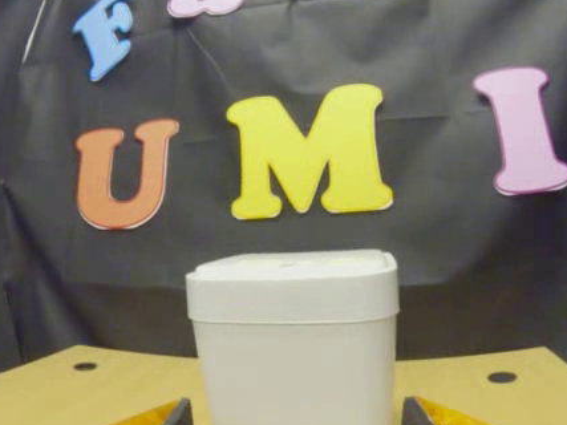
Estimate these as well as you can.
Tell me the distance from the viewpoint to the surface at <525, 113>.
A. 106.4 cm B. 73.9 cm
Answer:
B
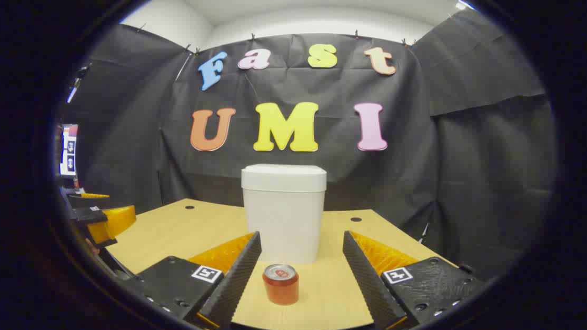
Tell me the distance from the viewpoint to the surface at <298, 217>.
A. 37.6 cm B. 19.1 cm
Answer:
A
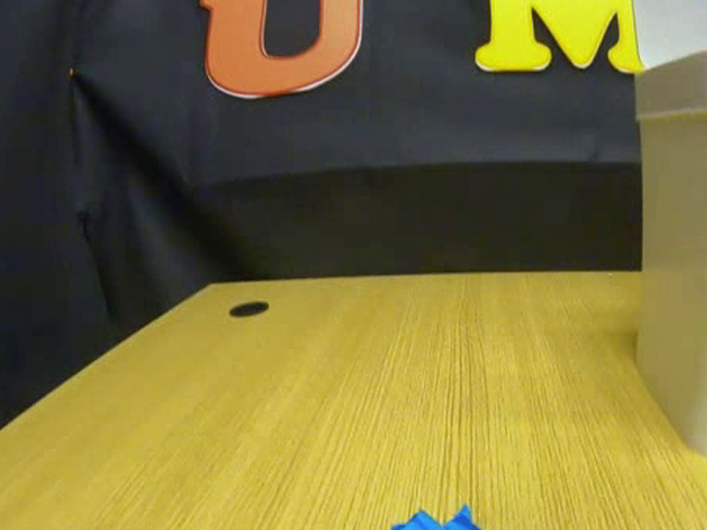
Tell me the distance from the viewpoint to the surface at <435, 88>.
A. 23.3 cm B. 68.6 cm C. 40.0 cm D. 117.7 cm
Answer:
B
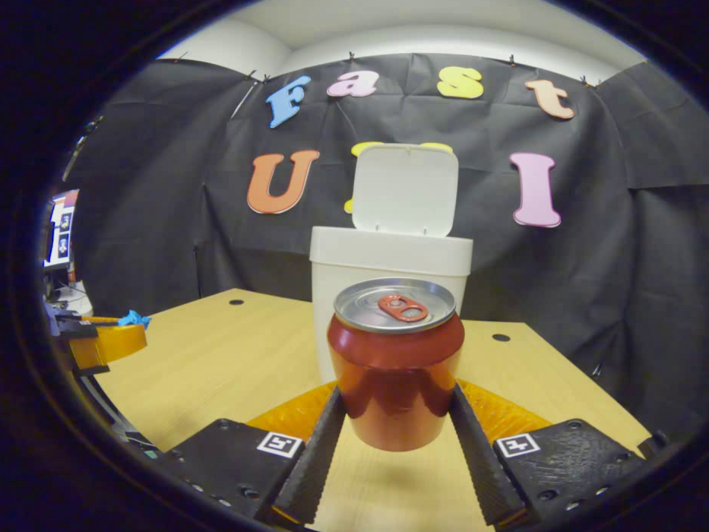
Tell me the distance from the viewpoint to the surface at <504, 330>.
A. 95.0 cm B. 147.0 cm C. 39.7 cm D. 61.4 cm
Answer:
D
